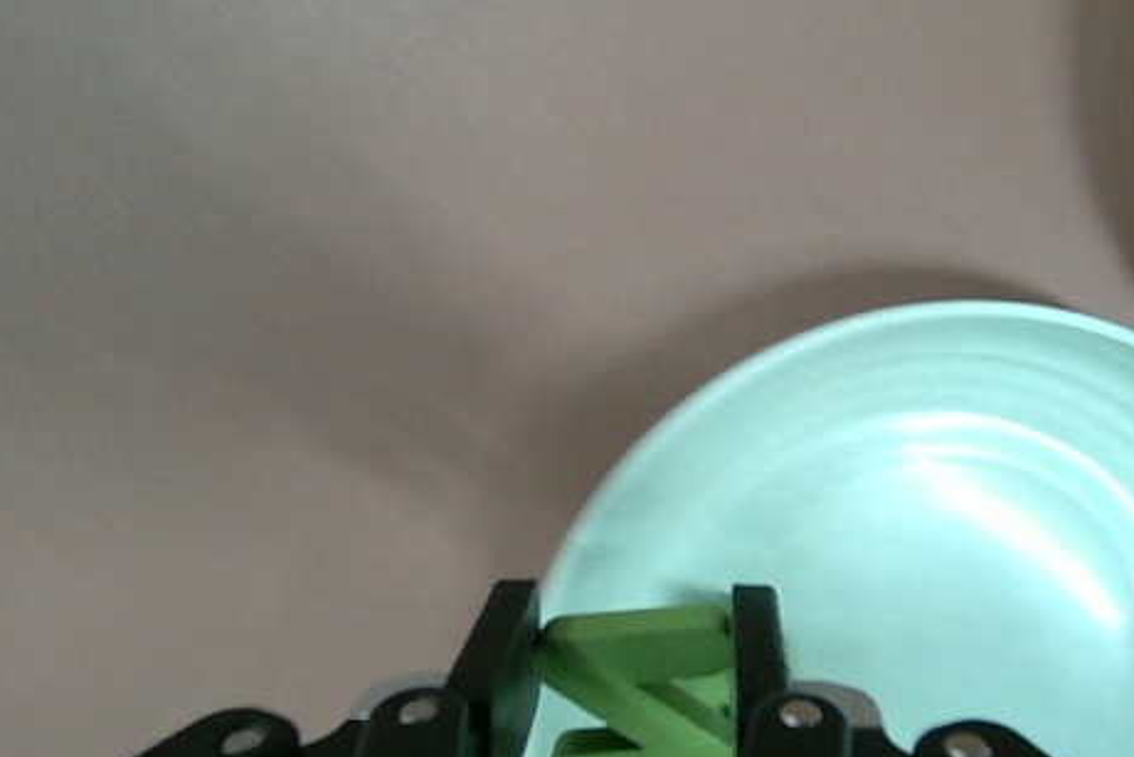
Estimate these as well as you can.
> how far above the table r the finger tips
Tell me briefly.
The tips are 0.069 m up.
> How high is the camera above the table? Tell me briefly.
It's 0.228 m up.
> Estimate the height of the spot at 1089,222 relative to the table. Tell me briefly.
It's 0.000 m up.
